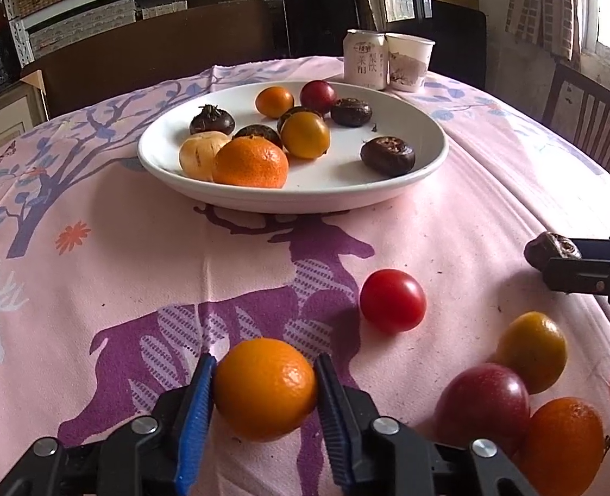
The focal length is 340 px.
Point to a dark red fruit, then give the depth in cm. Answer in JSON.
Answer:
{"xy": [483, 402], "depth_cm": 9.1}

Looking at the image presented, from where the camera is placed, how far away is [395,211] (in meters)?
0.222

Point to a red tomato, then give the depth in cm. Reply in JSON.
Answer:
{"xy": [391, 300], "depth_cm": 14.2}

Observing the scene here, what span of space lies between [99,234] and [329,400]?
7.92 inches

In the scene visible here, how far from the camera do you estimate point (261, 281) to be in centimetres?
17.7

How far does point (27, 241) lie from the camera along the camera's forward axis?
205 mm

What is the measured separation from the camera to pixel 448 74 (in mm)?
1217

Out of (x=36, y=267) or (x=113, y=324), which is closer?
(x=113, y=324)

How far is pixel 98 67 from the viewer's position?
846 mm

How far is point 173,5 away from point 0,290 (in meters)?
1.163

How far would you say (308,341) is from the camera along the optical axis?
151 mm

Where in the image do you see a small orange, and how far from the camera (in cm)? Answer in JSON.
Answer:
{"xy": [265, 387], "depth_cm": 9.4}

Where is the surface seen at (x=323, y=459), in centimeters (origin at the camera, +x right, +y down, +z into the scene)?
(0.9, 8.0, 11.0)

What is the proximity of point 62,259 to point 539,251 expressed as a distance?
31.2cm

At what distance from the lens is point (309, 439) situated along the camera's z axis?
0.380 feet

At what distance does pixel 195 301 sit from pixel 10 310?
136mm

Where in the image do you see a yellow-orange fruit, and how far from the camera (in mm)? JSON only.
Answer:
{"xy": [531, 352], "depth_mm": 112}

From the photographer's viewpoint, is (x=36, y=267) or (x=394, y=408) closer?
(x=394, y=408)

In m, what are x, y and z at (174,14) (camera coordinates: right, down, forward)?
(-0.397, -0.797, 0.854)

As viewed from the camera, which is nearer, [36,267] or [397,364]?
[397,364]

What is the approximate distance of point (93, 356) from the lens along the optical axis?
0.137 m

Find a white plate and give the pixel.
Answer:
(425, 152)
